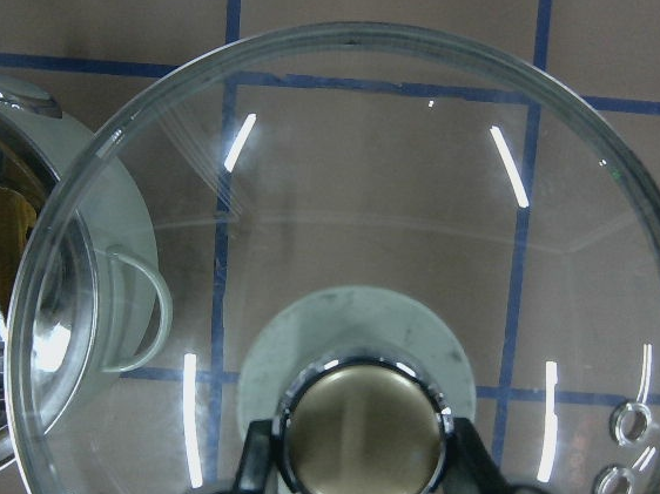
[request] camera-to-point x=274, y=244 minus camera-to-point x=29, y=266? Roughly is fine.
[reply] 243 mm.
[request] Between point x=61, y=135 and point x=345, y=250, which is nearer the lens?
[reply] Point x=61, y=135.
[request] Report the depth value at point x=646, y=54. Roughly is fine.
[reply] 423 mm.
[request] Please tell me the depth of point x=475, y=185 as seen from the camera. Roughly is fine.
[reply] 429 mm.
[request] How far does point x=646, y=54 sit from point x=493, y=124? Roughly is fine.
[reply] 131 mm.
[request] How far away does point x=493, y=124 sit from the point where this was shot? Roughly is fine.
[reply] 417 mm.
